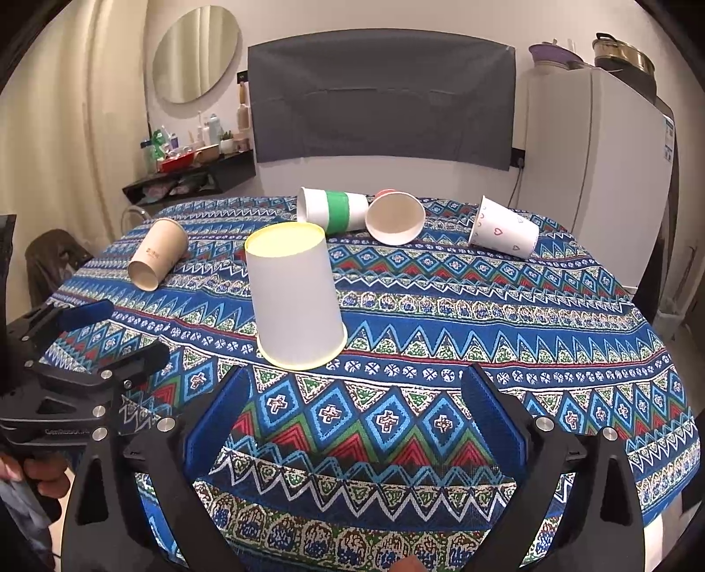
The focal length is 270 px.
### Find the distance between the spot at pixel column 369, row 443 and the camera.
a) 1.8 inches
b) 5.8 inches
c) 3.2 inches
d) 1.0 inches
b

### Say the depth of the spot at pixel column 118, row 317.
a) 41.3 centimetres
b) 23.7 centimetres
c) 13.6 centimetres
b

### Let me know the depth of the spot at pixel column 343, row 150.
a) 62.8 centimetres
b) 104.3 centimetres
b

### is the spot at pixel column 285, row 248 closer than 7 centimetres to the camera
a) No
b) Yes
a

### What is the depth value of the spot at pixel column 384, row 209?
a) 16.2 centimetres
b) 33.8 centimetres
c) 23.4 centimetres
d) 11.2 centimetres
b

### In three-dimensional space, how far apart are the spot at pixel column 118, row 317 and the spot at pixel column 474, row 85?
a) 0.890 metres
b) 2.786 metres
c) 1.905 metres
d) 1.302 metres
d

